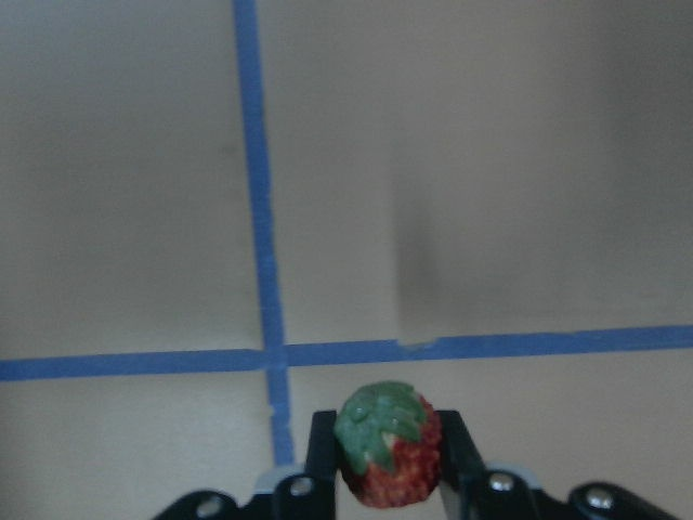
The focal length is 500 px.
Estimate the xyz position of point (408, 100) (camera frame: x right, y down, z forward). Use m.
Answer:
(0.025, -0.066, 0.206)

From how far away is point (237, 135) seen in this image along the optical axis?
8.31 inches

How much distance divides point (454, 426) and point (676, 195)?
14.0 cm

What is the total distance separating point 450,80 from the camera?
204 millimetres

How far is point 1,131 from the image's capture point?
0.713ft

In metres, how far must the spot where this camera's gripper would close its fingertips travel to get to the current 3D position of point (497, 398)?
0.076

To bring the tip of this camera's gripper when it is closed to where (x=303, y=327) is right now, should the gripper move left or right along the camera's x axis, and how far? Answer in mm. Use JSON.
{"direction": "left", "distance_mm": 31}

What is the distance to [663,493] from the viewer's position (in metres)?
0.215

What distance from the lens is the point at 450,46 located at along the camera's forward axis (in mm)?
203

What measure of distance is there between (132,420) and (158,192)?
0.339ft

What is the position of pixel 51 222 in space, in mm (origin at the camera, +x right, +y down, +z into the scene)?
(-130, -17, 220)

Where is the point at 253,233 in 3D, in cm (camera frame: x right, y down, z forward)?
(-4.0, -1.2, 21.5)

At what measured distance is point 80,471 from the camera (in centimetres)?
23.0

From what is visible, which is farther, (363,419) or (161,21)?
(161,21)

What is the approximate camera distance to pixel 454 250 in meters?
0.210

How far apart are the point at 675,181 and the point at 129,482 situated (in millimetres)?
269

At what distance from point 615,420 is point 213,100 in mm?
218

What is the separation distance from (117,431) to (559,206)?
0.217 m

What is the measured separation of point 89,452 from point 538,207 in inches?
8.91

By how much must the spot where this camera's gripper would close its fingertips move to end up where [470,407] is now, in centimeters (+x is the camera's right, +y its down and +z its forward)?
(4.1, 0.5, 5.6)

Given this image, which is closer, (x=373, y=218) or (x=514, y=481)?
(x=514, y=481)

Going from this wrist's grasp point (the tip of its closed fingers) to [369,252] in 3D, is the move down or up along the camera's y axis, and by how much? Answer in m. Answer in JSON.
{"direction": "up", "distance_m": 0.061}

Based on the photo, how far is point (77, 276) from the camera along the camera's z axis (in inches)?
8.72

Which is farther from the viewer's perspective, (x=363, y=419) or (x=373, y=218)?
(x=373, y=218)

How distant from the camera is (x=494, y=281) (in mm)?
211
